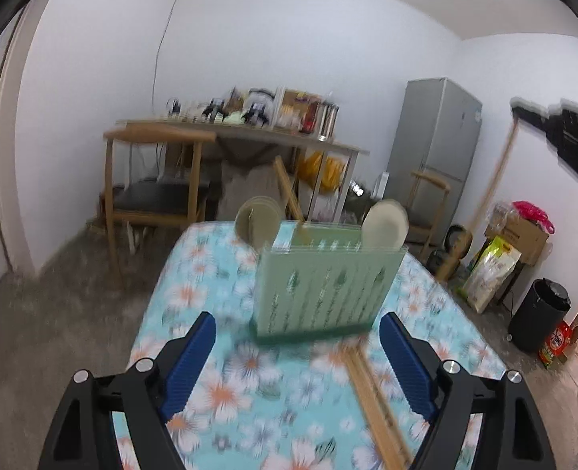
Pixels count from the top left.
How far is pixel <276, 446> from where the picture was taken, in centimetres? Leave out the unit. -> 16.5
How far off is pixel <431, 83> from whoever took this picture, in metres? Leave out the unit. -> 1.652
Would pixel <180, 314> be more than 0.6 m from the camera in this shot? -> no
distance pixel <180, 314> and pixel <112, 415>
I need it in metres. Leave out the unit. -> 0.162
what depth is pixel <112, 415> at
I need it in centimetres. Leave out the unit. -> 14.6
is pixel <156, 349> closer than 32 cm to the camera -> yes
